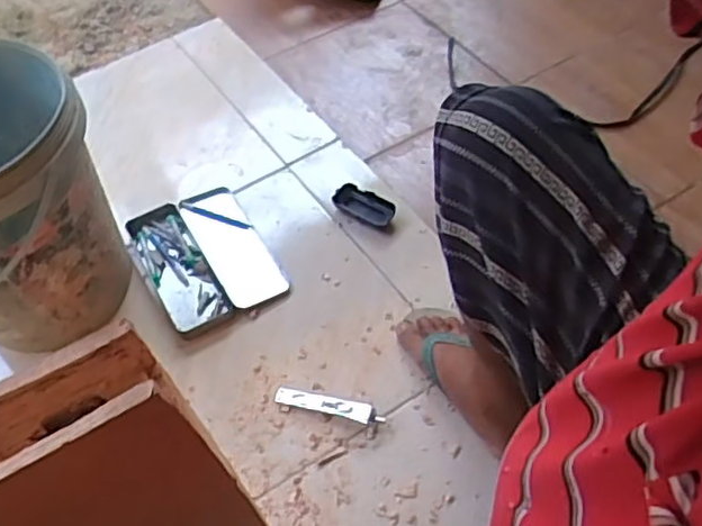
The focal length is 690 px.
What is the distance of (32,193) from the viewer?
2.655 feet

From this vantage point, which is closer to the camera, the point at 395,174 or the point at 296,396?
the point at 296,396

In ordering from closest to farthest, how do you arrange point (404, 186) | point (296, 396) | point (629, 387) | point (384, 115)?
point (629, 387) → point (296, 396) → point (404, 186) → point (384, 115)

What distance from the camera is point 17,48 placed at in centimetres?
90.3

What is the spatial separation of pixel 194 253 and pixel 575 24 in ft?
3.154

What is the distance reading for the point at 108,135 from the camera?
1.325m

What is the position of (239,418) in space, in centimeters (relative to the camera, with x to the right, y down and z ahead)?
(-15.9, 22.2, 98.1)

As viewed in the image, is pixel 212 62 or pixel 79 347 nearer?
pixel 79 347

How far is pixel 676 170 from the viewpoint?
4.220 ft

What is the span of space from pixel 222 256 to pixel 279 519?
0.442 m

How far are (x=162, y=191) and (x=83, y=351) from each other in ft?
3.332

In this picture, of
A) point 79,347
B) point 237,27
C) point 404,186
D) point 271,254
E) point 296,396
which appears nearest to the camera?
point 79,347

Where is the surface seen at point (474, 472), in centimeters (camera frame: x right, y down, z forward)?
(16.3, 27.8, 93.0)

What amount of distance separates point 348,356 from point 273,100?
0.593 meters

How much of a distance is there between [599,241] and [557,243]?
0.105 feet

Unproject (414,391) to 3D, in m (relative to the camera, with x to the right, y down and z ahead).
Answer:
(0.091, 0.185, 1.004)

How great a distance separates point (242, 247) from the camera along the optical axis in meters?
1.155

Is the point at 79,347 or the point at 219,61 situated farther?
the point at 219,61

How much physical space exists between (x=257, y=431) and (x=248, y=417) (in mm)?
26

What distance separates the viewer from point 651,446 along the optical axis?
0.946 feet

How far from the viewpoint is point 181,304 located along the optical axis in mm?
1090

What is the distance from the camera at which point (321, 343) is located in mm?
1046

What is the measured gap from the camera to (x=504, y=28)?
1594mm
